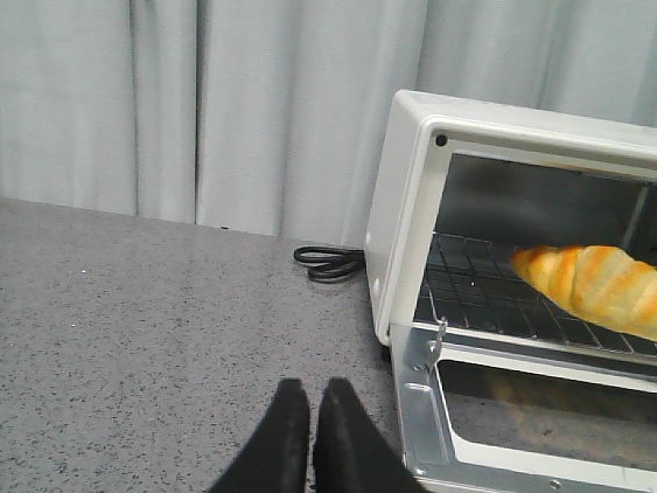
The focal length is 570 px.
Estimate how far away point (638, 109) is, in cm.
67.3
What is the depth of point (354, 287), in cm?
60.8
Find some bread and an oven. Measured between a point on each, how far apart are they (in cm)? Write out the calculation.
Bread: pixel (598, 283), depth ≈ 41.4 cm
Oven: pixel (551, 414), depth ≈ 43.9 cm
Offset in the image plane ≈ 10.3 cm
Depth offset = 43.9 - 41.4 = 2.5 cm
Distance = √(offset in the image plane² + depth offset²) = √(10.3² + 2.5²) = 10.6 cm
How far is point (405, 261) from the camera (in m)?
0.428
